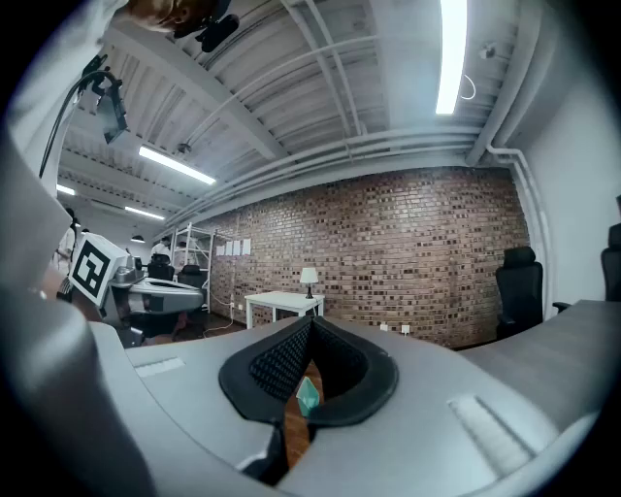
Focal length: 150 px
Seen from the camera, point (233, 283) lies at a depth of two hundred fifty-two centimetres.
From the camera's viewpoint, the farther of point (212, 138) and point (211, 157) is point (211, 157).
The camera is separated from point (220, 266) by two hundred seventy-six centimetres.
